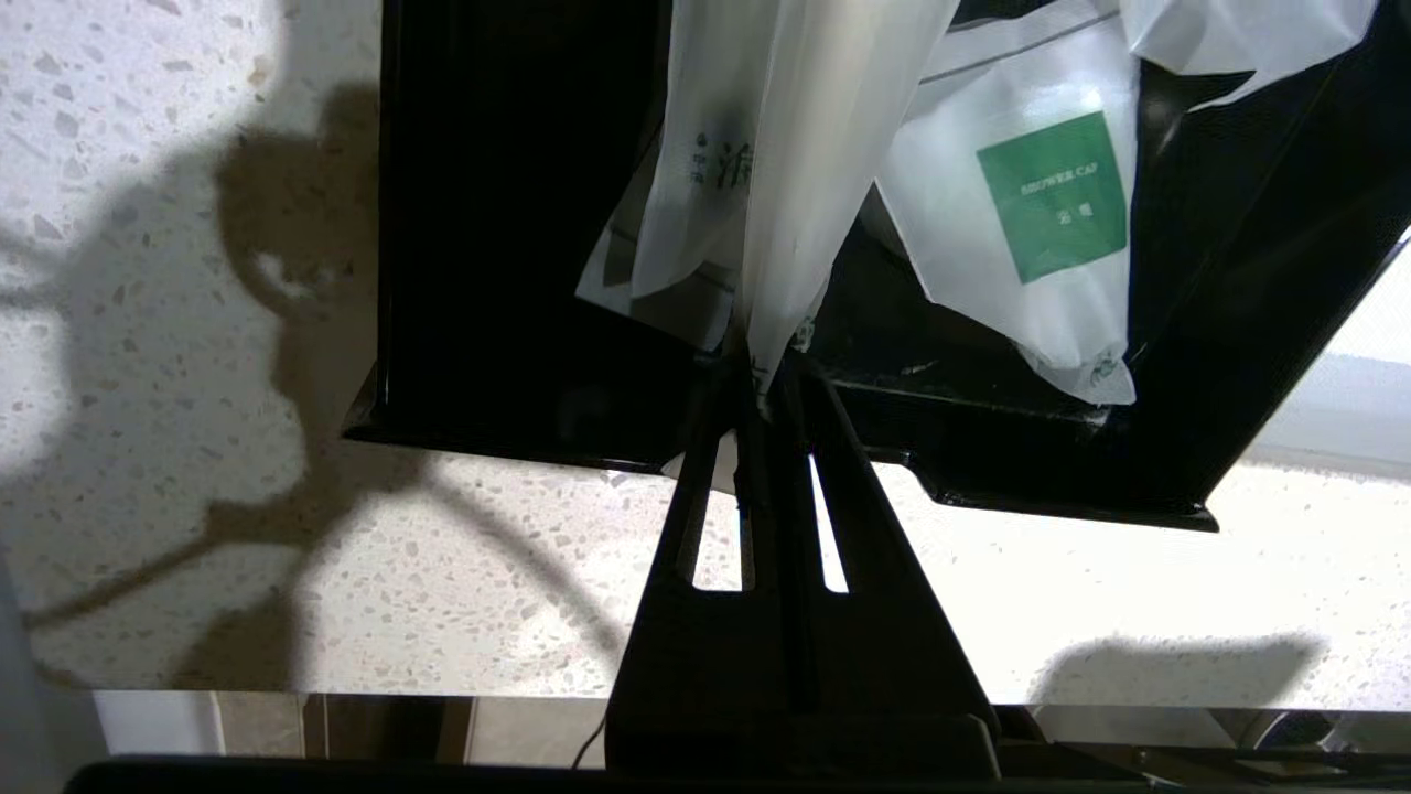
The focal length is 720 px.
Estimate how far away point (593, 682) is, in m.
0.255
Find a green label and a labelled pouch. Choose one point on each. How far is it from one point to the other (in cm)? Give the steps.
Green label: pixel (1051, 169), depth ≈ 14.5 cm
Labelled pouch: pixel (1006, 178), depth ≈ 14.6 cm
Gap across the image ≈ 0.9 cm
Depth gap = 14.6 − 14.5 = 0.1 cm
Total distance = √(gap across the image² + depth gap²) = √(0.9² + 0.1²) = 0.9 cm
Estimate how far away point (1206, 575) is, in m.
0.277
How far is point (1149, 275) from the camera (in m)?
0.193
